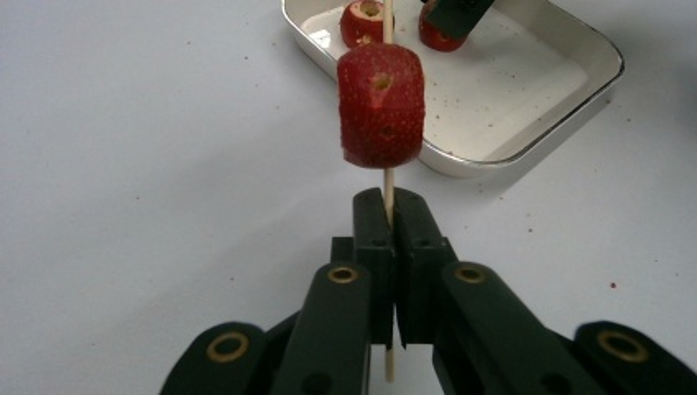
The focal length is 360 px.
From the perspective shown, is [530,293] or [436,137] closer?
[530,293]

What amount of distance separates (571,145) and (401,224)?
144mm

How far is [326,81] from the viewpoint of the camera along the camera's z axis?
185 mm

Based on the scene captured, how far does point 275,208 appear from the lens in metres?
0.143

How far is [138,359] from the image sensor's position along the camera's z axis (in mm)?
109

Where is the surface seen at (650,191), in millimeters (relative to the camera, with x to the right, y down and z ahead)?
(145, -3, 170)

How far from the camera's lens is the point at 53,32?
183 millimetres

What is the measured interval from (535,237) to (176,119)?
165 millimetres

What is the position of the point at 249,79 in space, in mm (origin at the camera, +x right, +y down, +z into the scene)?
(-50, -59, 179)

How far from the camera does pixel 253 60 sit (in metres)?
0.188

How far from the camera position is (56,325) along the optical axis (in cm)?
11.2

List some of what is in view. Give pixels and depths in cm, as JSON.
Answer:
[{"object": "thin wooden skewer", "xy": [390, 175], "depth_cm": 8.8}]

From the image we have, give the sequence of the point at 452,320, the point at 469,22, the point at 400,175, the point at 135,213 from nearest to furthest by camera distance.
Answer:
1. the point at 452,320
2. the point at 135,213
3. the point at 400,175
4. the point at 469,22

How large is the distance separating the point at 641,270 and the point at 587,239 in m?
0.023

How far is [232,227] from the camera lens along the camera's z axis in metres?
0.136

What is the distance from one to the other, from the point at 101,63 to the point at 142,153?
2.55 inches

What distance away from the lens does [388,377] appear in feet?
0.292

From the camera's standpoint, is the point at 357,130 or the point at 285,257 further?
the point at 285,257
